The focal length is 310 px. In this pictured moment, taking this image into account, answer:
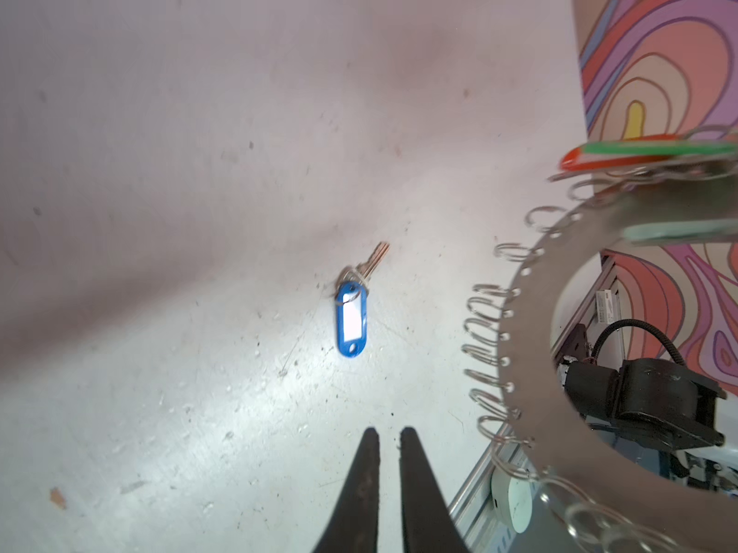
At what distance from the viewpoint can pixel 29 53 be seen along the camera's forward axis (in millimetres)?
125

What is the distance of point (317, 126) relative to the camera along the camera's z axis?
195mm

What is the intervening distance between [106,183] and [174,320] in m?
0.061

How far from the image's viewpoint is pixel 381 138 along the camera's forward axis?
0.739 feet

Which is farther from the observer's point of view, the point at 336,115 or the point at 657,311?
the point at 657,311

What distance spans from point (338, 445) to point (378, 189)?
0.168m

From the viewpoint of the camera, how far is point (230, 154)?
166mm

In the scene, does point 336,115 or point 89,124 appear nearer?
point 89,124

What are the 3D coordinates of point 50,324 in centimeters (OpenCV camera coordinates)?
(-12.4, 1.7, 13.1)

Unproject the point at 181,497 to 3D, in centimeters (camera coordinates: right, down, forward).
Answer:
(-9.0, 10.0, 15.9)

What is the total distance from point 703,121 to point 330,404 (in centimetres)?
63.2

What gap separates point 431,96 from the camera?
0.255 metres

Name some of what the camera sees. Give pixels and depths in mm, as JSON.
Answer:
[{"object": "blue-tagged key", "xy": [351, 319], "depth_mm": 213}]

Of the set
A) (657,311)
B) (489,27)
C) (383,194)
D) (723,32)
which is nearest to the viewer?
(383,194)

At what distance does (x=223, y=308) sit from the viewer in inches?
6.58

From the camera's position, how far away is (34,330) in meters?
0.128

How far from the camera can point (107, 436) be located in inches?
5.59

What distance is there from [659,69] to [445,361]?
542 mm
